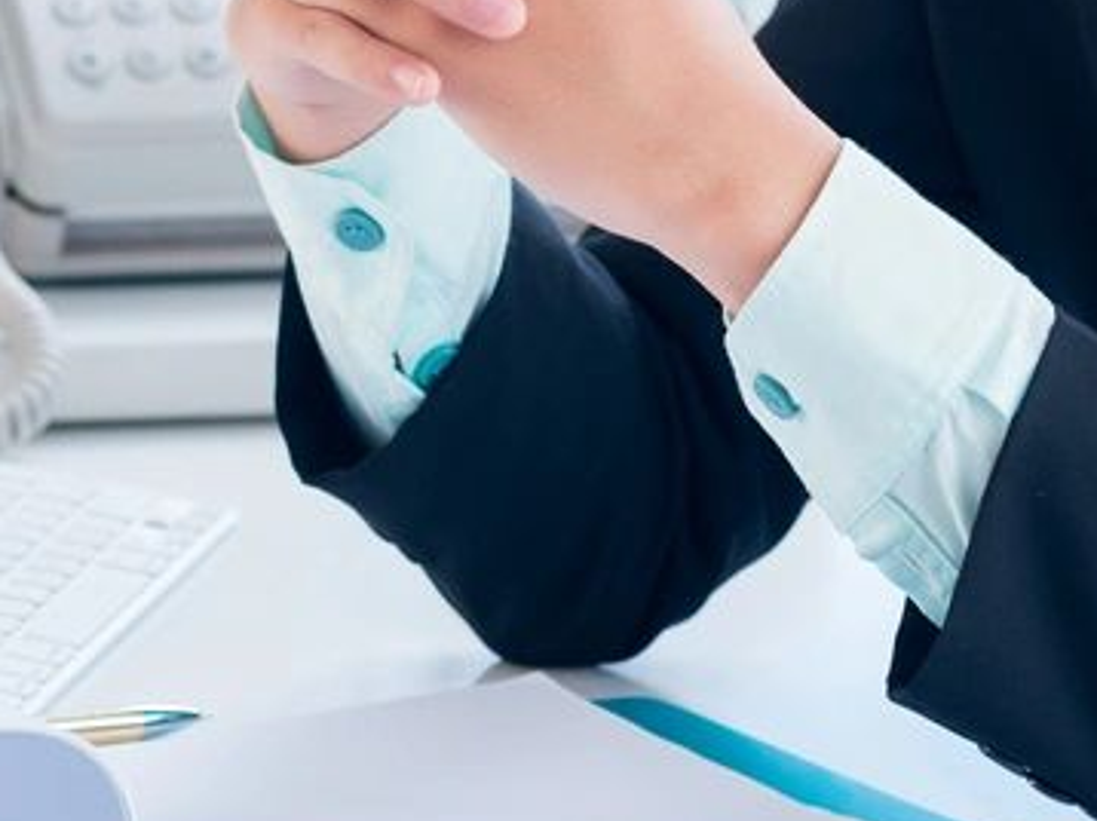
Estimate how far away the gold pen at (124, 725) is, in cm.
178.4
